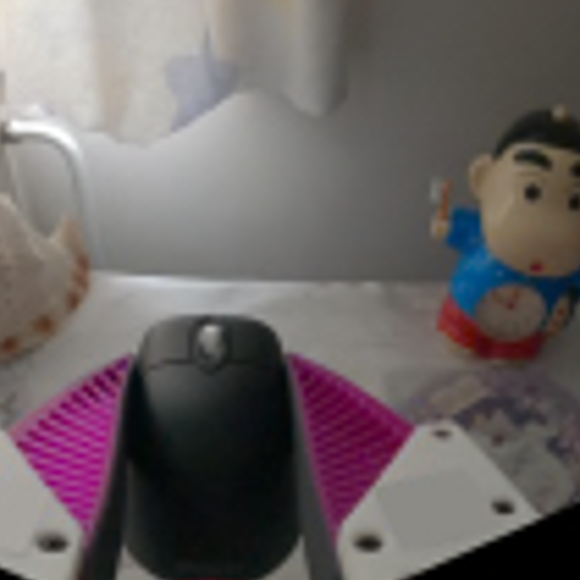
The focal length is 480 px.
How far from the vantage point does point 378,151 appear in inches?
26.02

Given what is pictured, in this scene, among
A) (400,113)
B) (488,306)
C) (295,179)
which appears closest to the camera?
(488,306)

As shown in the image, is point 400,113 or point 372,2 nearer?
point 372,2

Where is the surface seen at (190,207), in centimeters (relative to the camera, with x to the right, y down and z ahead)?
(-15.3, -12.7, 73.0)

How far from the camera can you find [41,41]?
1.527 ft

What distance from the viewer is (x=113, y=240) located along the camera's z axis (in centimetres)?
77.7

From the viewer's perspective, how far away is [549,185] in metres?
0.31

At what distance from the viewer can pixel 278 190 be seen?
706mm

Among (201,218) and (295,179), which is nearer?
(295,179)

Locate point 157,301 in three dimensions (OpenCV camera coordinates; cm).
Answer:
(-13.3, 1.4, 48.0)

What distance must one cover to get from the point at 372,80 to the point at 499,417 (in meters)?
0.45

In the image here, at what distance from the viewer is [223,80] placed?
1.843 feet

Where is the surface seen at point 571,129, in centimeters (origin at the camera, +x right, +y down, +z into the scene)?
(22.7, -10.8, 31.7)

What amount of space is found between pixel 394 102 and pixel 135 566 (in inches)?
23.85

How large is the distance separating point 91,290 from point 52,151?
302mm

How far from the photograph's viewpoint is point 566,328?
1.513ft

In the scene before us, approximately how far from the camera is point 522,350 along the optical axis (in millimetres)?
422

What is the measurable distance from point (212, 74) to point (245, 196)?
8.51 inches

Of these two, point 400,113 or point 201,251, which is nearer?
point 400,113

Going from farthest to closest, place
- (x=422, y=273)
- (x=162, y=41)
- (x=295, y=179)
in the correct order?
(x=422, y=273), (x=295, y=179), (x=162, y=41)

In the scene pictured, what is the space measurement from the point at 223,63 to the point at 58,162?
0.31 metres

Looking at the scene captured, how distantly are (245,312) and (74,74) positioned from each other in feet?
1.14

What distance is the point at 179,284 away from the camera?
49.9 centimetres
